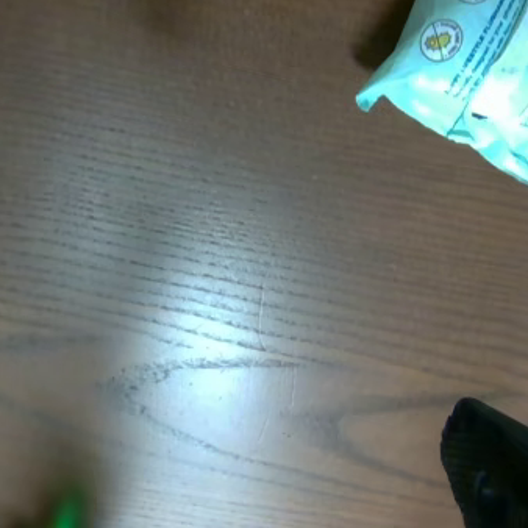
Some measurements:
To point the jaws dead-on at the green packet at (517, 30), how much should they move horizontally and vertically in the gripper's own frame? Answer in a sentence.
That's 10.4 cm right and 6.4 cm up.
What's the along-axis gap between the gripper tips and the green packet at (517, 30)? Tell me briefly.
10.5 cm more.
